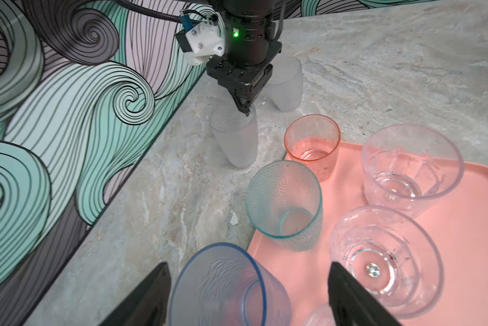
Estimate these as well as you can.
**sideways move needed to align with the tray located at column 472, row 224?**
It comes to 26.1 cm right.

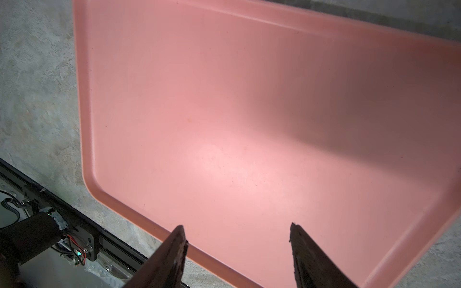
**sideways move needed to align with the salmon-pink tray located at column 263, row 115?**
It comes to 2.6 cm right.

